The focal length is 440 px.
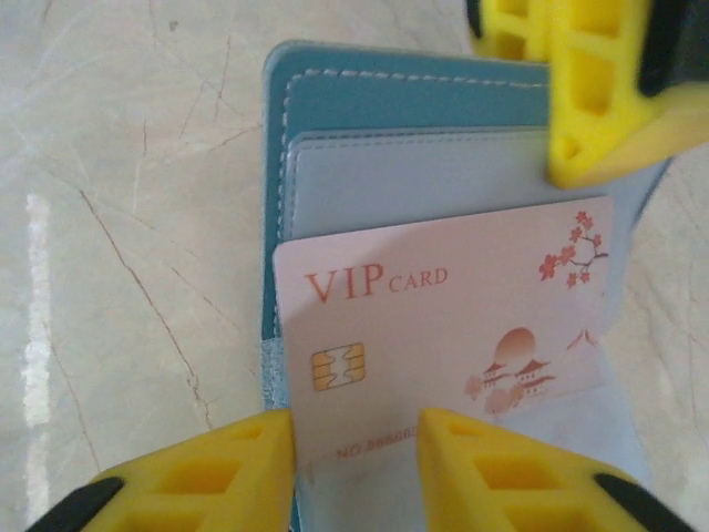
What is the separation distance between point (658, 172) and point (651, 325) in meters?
0.066

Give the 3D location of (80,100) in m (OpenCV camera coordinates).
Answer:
(-0.072, -0.045, 0.115)

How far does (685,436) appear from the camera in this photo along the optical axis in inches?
5.52

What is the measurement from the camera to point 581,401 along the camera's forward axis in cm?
13.0

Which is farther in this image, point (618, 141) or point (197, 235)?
point (197, 235)

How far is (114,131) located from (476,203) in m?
0.096

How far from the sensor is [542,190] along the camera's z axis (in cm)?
9.4

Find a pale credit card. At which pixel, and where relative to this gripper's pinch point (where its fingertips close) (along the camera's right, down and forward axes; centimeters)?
(443, 321), offset (2.0, -2.3, 0.6)

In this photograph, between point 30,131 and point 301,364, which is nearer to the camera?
point 301,364

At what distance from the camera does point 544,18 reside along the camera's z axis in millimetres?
75

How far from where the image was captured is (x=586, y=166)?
0.272 ft

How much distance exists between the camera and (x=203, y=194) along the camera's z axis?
0.118 m

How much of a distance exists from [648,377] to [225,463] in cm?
14.0

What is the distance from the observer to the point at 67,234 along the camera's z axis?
106 mm

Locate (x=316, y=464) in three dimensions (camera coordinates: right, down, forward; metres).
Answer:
(-0.007, 0.044, 0.097)

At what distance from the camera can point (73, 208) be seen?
0.353 ft

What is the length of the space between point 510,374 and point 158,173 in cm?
10.8

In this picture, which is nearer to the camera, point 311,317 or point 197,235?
point 311,317
